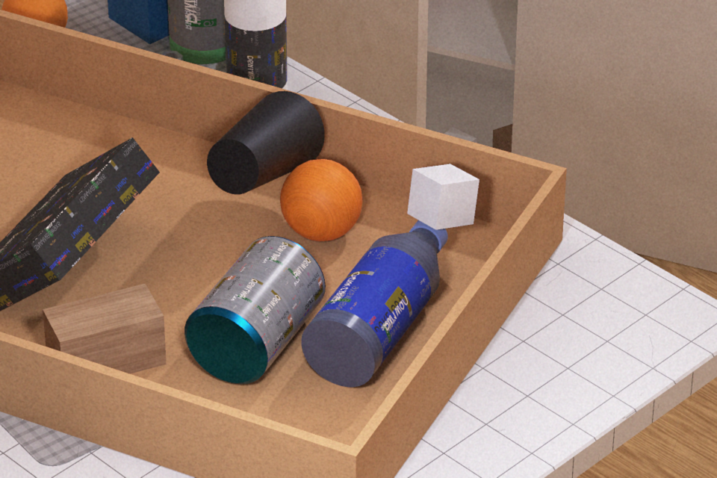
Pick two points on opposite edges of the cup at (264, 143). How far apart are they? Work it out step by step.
Real span ≈ 6.0 cm
Edges: (248, 112), (280, 175)
Apparent span = √((280 - 248)² + (175 - 112)²) = 71 px
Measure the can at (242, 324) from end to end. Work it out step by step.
Real span ≈ 12.6 cm
Edges: (205, 369), (306, 251)
Apparent span = √((306 - 205)² + (369 - 251)²) = 155 px
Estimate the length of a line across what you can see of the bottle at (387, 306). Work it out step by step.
Real span ≈ 6.3 cm
Edges: (348, 275), (410, 324)
Apparent span = √((410 - 348)² + (324 - 275)²) = 79 px
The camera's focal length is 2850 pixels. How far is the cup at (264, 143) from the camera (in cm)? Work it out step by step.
Depth = focal length × real span / apparent span = 2850 × 6.0 / 71 = 240.8 cm
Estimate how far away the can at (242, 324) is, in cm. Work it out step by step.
Depth = focal length × real span / apparent span = 2850 × 12.6 / 155 = 231.7 cm
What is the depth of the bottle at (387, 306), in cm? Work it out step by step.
Depth = focal length × real span / apparent span = 2850 × 6.3 / 79 = 227.3 cm
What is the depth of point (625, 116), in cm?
359.5
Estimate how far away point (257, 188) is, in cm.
246.8
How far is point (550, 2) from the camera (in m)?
3.540
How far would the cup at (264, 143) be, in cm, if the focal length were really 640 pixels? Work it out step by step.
Depth = focal length × real span / apparent span = 640 × 6.0 / 71 = 54.1 cm
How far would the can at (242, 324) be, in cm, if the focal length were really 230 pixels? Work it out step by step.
Depth = focal length × real span / apparent span = 230 × 12.6 / 155 = 18.7 cm
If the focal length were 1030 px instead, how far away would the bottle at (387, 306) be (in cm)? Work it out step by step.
Depth = focal length × real span / apparent span = 1030 × 6.3 / 79 = 82.1 cm
